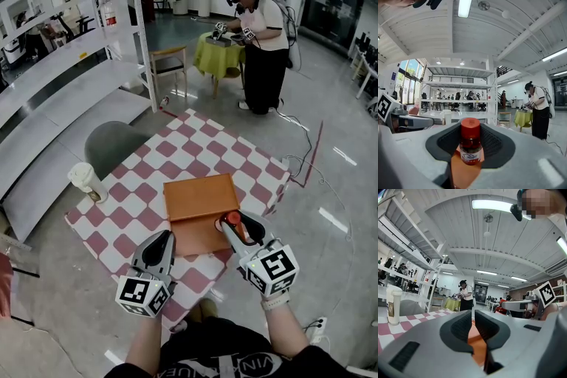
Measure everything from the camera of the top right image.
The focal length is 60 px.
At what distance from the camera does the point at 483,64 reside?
6.81 meters

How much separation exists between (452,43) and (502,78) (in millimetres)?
4519

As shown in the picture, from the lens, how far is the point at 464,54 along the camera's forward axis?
6.651ft

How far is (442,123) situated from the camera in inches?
18.21

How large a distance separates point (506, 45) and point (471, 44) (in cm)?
127.2

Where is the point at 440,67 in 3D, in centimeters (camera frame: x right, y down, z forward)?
(-80.6, -68.7, 135.4)

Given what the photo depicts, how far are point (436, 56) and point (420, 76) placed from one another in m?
6.00

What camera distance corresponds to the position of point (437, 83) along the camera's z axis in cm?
138.0

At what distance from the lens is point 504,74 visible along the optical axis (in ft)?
14.79

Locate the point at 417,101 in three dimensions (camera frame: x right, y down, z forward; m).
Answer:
(-5.350, 0.731, 4.697)

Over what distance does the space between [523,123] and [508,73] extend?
3955mm

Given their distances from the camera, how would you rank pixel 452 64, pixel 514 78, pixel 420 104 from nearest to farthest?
pixel 420 104
pixel 514 78
pixel 452 64

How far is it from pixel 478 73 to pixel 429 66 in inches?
54.01

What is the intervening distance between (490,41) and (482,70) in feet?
3.71

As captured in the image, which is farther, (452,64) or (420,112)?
(452,64)

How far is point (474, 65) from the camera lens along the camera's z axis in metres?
6.64

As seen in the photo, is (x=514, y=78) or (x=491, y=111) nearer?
(x=491, y=111)

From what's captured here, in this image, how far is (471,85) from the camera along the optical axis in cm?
157.7

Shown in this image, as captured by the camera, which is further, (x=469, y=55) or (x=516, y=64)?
(x=516, y=64)

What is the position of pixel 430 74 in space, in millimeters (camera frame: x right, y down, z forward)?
(-5673, -2723, 6927)

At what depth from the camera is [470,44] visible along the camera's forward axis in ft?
5.80

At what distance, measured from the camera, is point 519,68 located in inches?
106.32

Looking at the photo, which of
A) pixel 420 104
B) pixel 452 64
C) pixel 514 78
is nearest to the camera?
pixel 420 104
